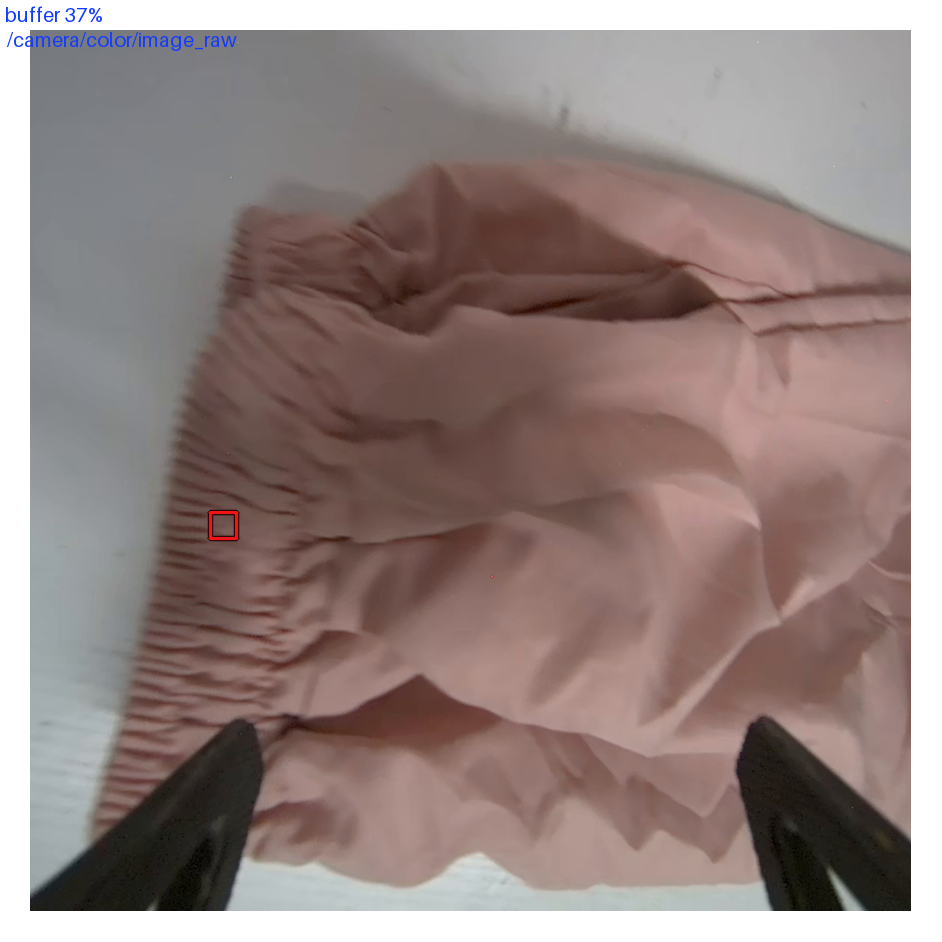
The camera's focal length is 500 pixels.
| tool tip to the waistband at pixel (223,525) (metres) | 0.103 |
